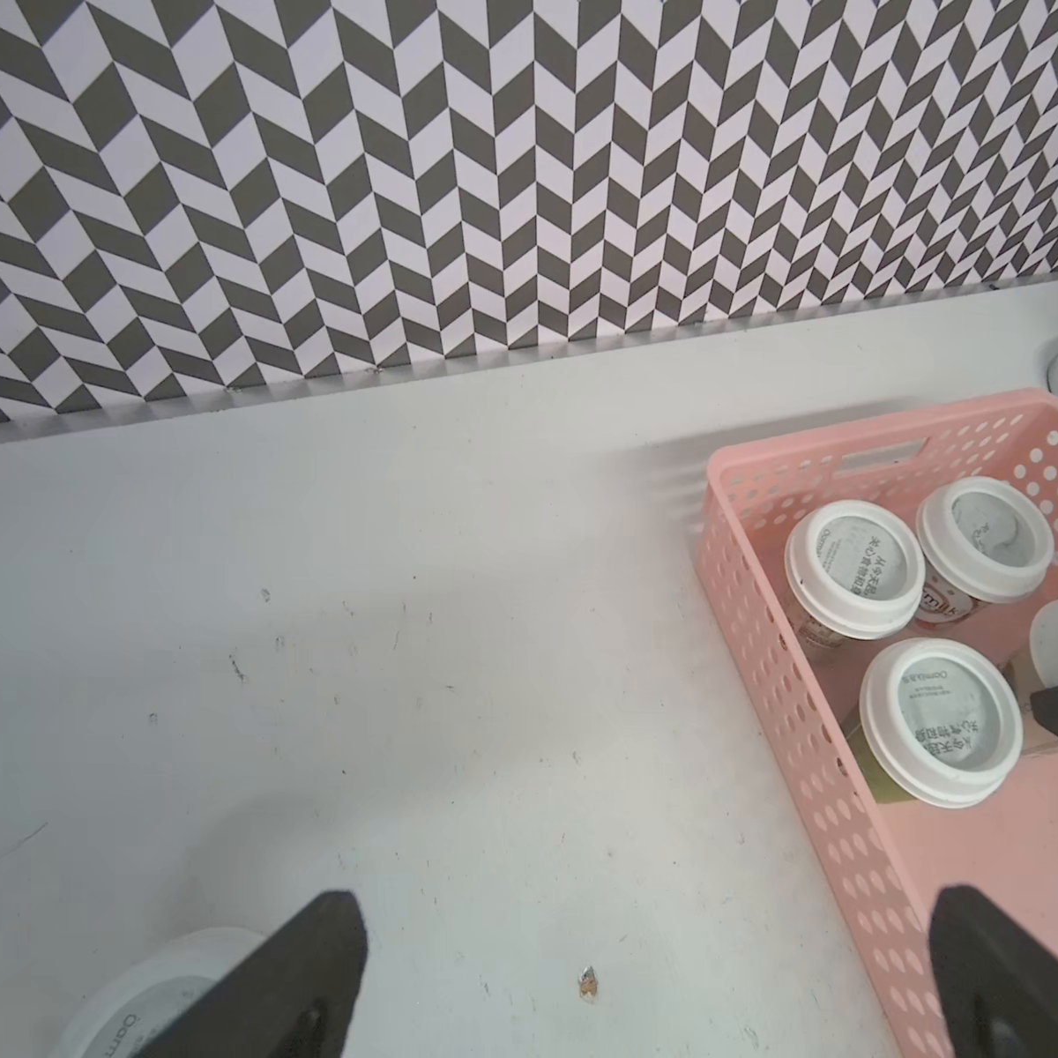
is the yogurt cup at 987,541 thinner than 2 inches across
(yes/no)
no
